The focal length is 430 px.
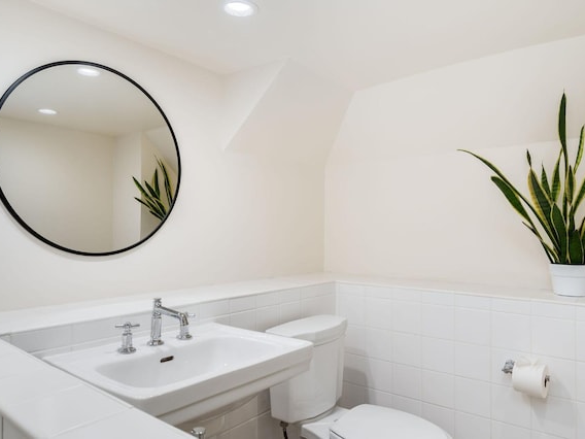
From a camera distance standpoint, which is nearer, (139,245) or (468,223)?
(139,245)

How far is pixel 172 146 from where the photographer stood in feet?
6.98

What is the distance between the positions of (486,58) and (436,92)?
11.6 inches

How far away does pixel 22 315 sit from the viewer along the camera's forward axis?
1541 mm

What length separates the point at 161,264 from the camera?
6.81 feet

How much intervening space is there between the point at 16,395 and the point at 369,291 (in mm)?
1818

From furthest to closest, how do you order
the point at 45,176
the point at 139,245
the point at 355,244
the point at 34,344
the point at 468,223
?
the point at 355,244 > the point at 468,223 > the point at 139,245 > the point at 45,176 > the point at 34,344

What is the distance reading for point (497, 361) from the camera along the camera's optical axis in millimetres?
1930

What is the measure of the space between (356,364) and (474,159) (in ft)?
4.27

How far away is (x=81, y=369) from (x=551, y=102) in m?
2.22

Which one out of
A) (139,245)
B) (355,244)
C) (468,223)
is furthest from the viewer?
(355,244)

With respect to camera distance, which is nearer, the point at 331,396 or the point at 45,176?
the point at 45,176

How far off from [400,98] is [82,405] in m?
2.16

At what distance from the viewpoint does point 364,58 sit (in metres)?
2.09

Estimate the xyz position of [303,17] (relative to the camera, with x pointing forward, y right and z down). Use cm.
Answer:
(171, 4, -80)

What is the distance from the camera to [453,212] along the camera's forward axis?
2.42 metres

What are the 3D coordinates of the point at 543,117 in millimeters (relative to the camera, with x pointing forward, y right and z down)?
(2074, 1213, -491)

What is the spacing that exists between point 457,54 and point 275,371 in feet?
5.38

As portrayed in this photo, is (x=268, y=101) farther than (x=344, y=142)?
No

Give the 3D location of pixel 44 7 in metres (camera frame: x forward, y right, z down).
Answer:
(1.70, -0.97, -0.83)

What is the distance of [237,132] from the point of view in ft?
7.63

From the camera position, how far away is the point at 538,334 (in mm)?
1839

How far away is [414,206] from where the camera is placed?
8.43 ft
